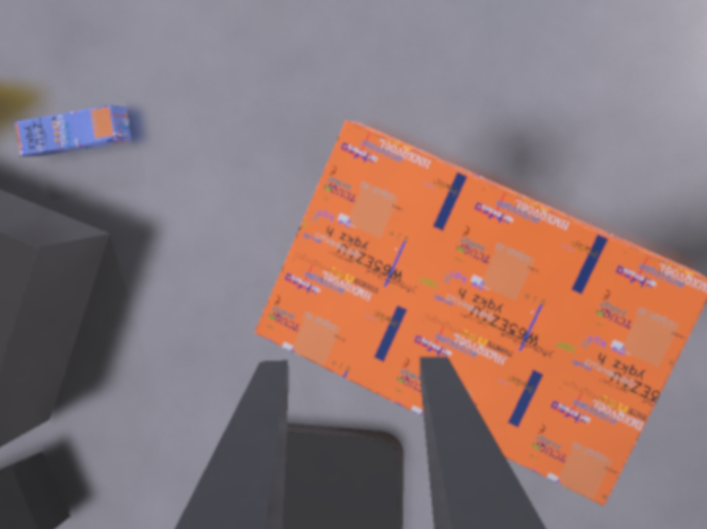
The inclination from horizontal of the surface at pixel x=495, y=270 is 0°.
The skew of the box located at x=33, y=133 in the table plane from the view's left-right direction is 9°.
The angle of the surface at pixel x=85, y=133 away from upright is 90°.
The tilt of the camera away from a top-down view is 13°.
